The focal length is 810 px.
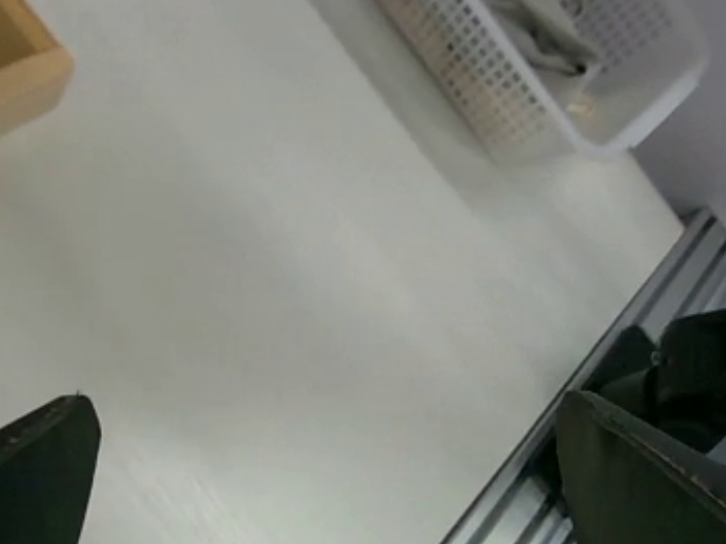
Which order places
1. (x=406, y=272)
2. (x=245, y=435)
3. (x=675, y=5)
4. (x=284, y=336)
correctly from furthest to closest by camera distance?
(x=675, y=5), (x=406, y=272), (x=284, y=336), (x=245, y=435)

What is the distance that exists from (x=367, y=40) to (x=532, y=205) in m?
0.20

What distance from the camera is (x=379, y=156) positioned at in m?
0.64

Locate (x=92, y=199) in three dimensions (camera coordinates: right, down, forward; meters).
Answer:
(-0.170, -0.045, 0.499)

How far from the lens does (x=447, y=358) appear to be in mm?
607

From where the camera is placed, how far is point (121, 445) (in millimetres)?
453

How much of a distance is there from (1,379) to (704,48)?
65.7 cm

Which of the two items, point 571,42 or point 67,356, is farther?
point 571,42

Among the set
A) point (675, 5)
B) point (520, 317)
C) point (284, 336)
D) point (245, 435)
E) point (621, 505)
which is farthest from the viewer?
point (675, 5)

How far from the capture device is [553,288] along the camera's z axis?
69.7 centimetres

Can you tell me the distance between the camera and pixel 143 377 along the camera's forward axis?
47.5cm

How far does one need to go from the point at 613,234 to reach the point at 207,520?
0.48m

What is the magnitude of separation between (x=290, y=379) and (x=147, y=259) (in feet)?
0.40

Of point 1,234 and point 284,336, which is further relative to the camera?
point 284,336

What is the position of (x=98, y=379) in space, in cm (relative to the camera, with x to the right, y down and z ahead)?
(-15.5, 6.3, 46.1)

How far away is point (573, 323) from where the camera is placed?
27.41 inches

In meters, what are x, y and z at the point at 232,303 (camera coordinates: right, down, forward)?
(-0.086, 0.021, 0.526)

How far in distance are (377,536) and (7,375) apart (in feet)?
0.83

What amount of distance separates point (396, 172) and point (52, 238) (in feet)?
0.91

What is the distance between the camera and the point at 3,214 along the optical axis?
465 millimetres

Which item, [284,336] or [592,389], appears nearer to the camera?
[284,336]

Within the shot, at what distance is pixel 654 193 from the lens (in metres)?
0.83

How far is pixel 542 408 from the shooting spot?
642 millimetres
